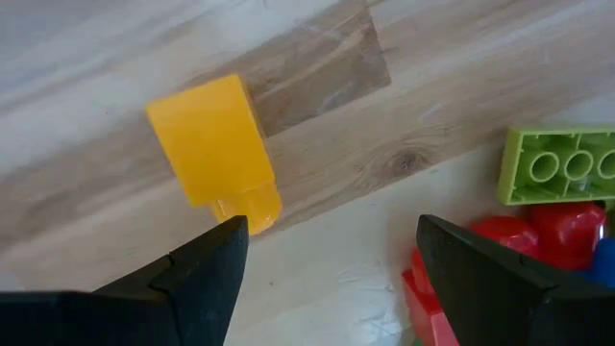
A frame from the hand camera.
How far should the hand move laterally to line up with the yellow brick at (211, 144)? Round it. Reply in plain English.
Best guess: 4 cm left.
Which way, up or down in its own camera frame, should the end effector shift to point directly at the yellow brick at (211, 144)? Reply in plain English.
The gripper should go up.
